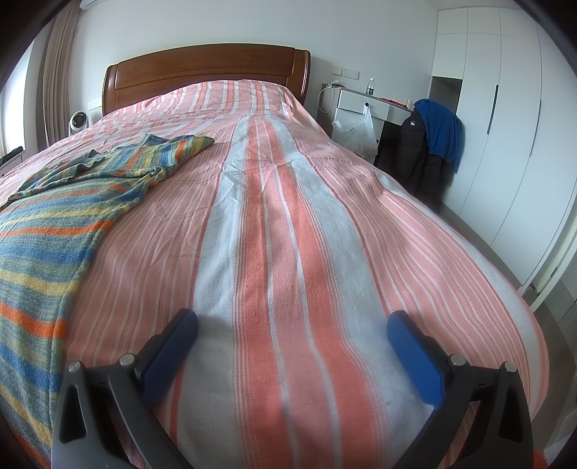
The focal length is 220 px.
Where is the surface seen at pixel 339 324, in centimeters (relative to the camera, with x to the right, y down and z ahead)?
(2.1, 3.5, 9.4)

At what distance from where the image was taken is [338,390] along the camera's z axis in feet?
0.23

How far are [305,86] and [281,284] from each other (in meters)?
1.86

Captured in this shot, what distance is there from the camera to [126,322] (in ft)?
0.25

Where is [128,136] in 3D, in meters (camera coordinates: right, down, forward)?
(-0.460, -0.311, 0.434)

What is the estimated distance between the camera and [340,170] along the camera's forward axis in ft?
0.82

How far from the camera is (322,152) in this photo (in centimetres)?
31.1

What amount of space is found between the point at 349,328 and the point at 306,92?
188.6 centimetres

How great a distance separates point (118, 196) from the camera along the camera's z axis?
154mm

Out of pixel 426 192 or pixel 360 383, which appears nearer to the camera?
pixel 360 383

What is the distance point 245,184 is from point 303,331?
15.9cm

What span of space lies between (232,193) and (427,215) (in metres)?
0.18

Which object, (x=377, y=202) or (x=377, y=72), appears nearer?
(x=377, y=202)

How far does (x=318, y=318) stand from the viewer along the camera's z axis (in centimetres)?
9.5

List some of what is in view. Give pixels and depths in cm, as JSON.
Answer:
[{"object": "wooden headboard", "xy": [206, 71], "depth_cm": 120.9}, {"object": "desk", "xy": [368, 104], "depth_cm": 126.3}]

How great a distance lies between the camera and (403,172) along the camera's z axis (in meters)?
1.47

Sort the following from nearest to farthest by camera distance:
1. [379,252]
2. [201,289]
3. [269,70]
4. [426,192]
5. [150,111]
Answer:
[201,289], [379,252], [150,111], [269,70], [426,192]

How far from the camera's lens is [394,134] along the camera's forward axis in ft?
4.80
